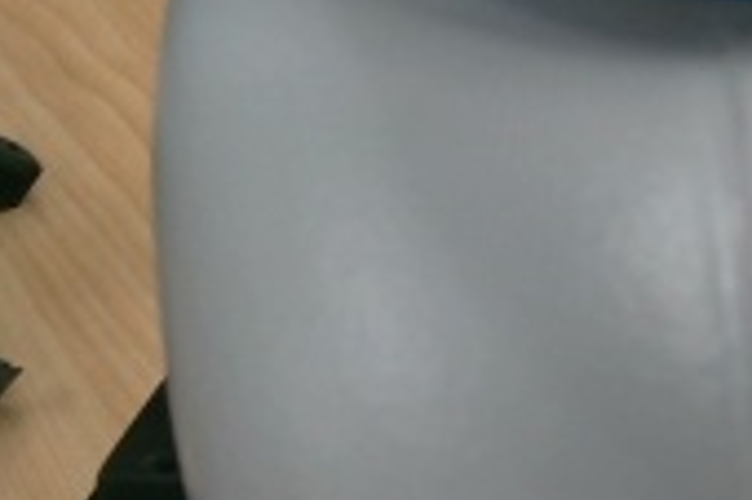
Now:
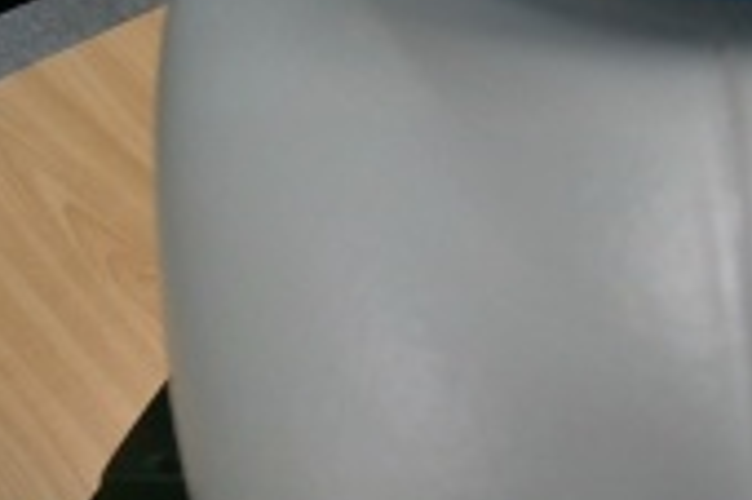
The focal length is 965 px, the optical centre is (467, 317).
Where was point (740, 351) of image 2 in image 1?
moved
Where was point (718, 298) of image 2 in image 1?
moved
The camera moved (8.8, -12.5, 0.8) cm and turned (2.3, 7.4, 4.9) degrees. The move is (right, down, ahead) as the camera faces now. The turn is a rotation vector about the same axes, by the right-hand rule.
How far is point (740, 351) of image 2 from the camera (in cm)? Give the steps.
In image 1: it moved, so can't triangulate
Estimated depth ≈ 5.8 cm
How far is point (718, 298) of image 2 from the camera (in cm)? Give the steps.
In image 1: it moved, so can't triangulate
Estimated depth ≈ 5.8 cm
